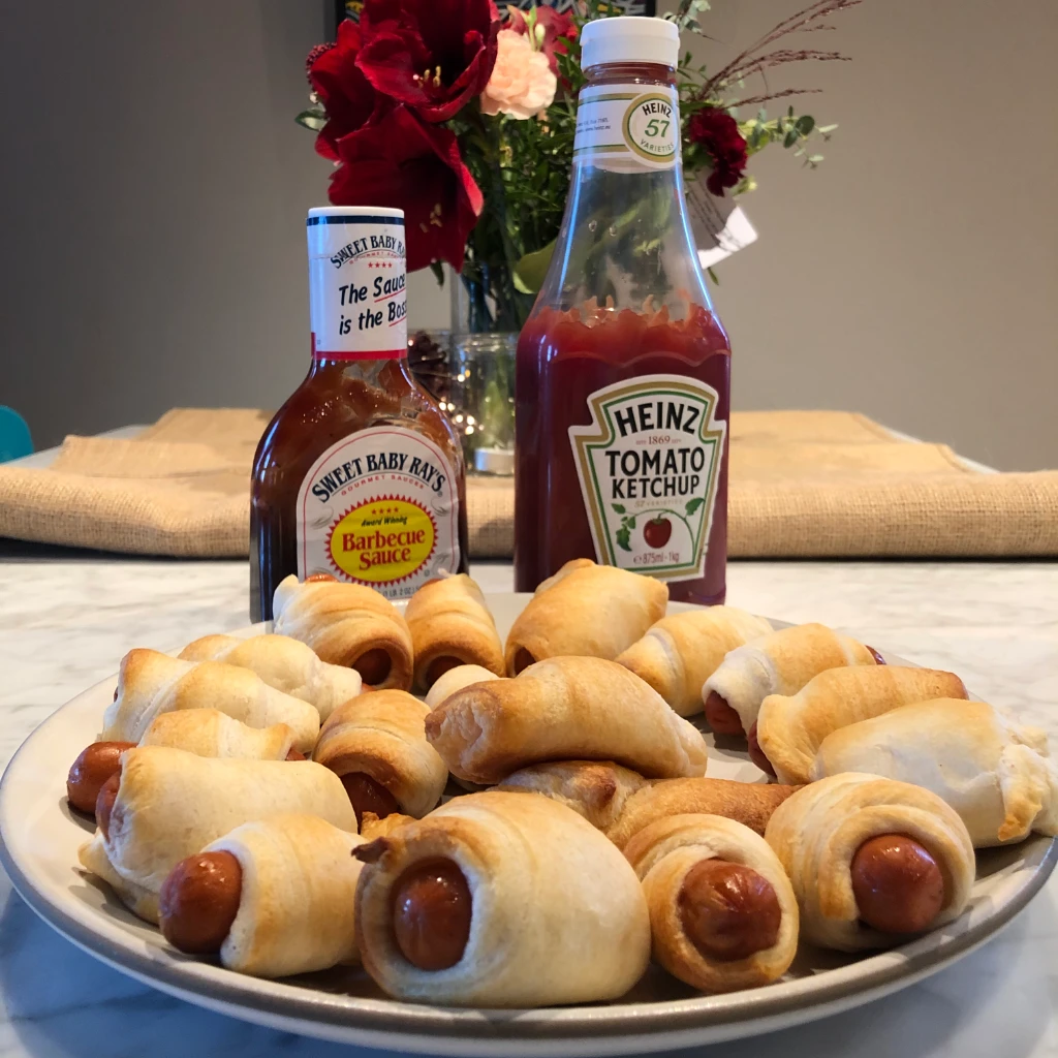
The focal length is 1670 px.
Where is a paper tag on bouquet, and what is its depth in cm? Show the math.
Position in the image: (716, 223)
Edges: (695, 179), (730, 255)
Apparent size = sqrt((730 - 695)^2 + (255 - 179)^2) = 84 px
Real size: about 5.1 cm
Depth = focal length * real size / apparent size = 1670 * 5.1 / 84 = 101.4 cm
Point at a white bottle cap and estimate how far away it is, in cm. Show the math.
Position in the image: (629, 41)
Edges: (581, 41), (678, 40)
Apparent size = sqrt((678 - 581)^2 + (41 - 40)^2) = 97 px
Real size: about 4.3 cm
Depth = focal length * real size / apparent size = 1670 * 4.3 / 97 = 74.0 cm
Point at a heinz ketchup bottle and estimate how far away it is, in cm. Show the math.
Position in the image: (624, 347)
Edges: (624, 17), (624, 567)
Apparent size = 567 - 17 = 550 px
Real size: about 25.4 cm
Depth = focal length * real size / apparent size = 1670 * 25.4 / 550 = 77.1 cm
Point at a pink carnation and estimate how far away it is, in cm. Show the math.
Position in the image: (519, 80)
Edges: (519, 34), (519, 118)
Apparent size = 118 - 34 = 84 px
Real size: about 4.6 cm
Depth = focal length * real size / apparent size = 1670 * 4.6 / 84 = 91.5 cm
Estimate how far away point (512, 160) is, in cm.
99.0
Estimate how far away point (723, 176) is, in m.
0.99
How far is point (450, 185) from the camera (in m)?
0.94
